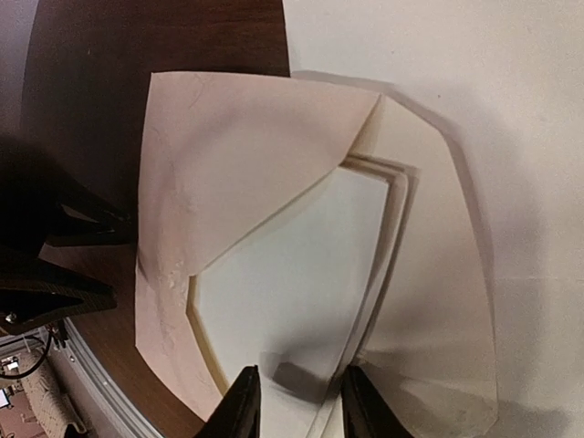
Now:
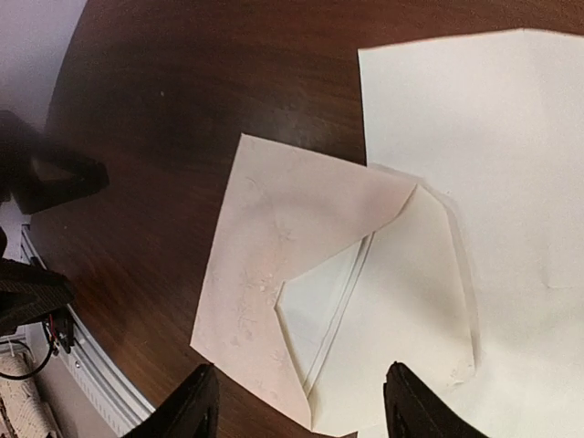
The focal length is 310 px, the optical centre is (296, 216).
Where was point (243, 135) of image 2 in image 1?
[152, 74]
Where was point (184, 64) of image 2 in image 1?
[105, 14]
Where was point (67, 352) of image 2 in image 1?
[64, 347]
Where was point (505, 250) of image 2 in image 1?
[565, 212]
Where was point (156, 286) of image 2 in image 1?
[104, 276]
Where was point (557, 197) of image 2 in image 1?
out of view
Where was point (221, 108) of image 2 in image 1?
[132, 50]
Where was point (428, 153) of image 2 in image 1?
[398, 37]
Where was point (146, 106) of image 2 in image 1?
[78, 72]
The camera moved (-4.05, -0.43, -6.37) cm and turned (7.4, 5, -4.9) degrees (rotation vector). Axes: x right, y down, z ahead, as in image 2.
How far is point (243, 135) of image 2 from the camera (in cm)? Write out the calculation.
Match in image 1: (152, 74)
Lens distortion: too large to triangulate
Depth ≈ 18.9 cm
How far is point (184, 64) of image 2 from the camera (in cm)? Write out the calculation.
Match in image 1: (105, 14)
Lens distortion: too large to triangulate
Depth ≈ 21.9 cm
